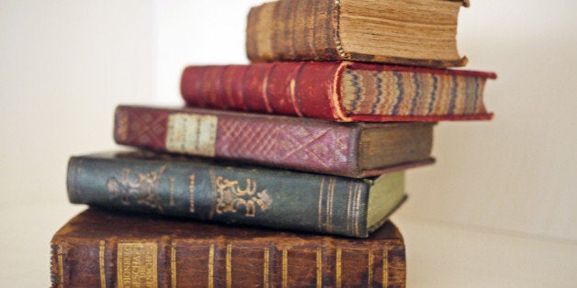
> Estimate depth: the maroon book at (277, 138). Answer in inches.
18.7 inches
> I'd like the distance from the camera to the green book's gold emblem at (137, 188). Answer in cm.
48.9 centimetres
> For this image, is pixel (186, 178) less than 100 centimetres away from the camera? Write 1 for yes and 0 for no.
1
